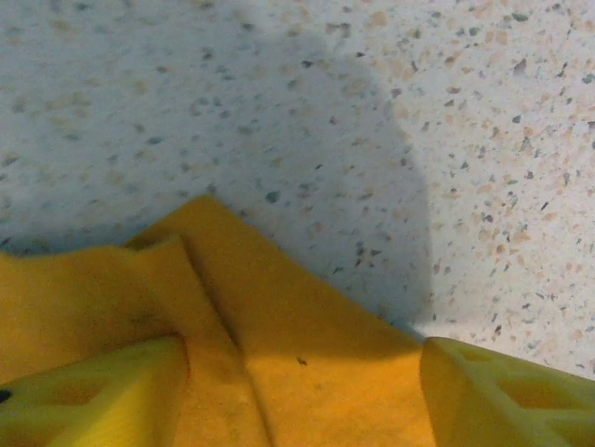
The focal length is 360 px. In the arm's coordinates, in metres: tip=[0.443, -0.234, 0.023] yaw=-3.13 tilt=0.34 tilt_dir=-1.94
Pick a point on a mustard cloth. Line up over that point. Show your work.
Mustard cloth: at (296, 368)
Going straight down, the gripper lands at: (301, 350)
Error right in the picture: about -0.001 m
Error up in the picture: about -0.005 m
Picture right, in the arm's axes = (cos(yaw), sin(yaw)) = (cos(-3.13), sin(-3.13)) = (-1.000, -0.012)
Picture up, in the arm's axes = (-sin(yaw), cos(yaw)) = (0.012, -1.000)
Move = error right * picture right + error up * picture up = -0.001 * (-1.000, -0.012) + (-0.005) * (0.012, -1.000) = (0.001, 0.005) m
Goal = tip + move = (0.443, -0.234) + (0.001, 0.005) = (0.444, -0.229) m
Distance to move = sqrt(0.001^2 + 0.005^2) = 0.005 m
Already lined up (within 0.02 m)? 0.005 < 0.02, so yes
